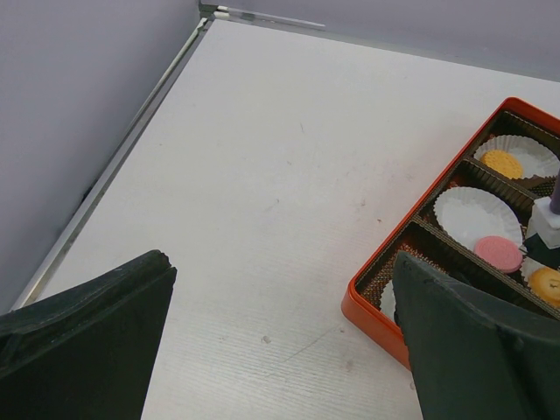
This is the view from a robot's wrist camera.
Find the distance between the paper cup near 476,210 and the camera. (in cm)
40.5
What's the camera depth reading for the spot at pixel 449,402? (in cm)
9.3
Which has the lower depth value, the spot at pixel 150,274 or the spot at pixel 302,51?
spot at pixel 150,274
